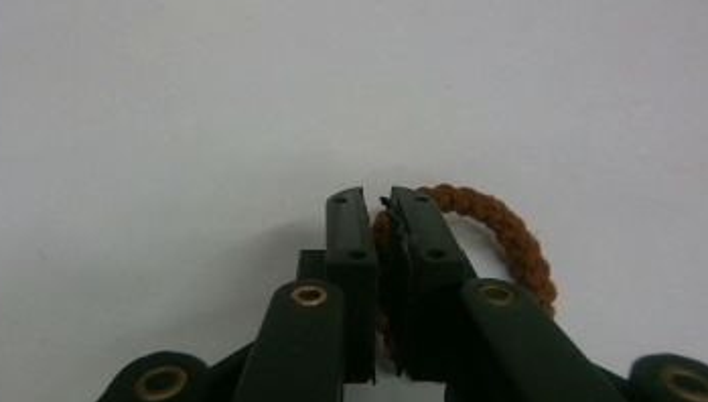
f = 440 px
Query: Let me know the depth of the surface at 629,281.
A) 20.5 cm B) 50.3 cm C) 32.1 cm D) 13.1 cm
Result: D
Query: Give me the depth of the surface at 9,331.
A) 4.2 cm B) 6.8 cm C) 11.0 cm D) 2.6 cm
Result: C
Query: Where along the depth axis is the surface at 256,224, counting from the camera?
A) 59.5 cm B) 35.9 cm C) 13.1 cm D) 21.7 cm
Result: C
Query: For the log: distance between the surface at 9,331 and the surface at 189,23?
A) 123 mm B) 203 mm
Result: A
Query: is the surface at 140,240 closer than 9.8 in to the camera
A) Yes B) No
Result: A
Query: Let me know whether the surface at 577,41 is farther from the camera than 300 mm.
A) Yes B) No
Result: B
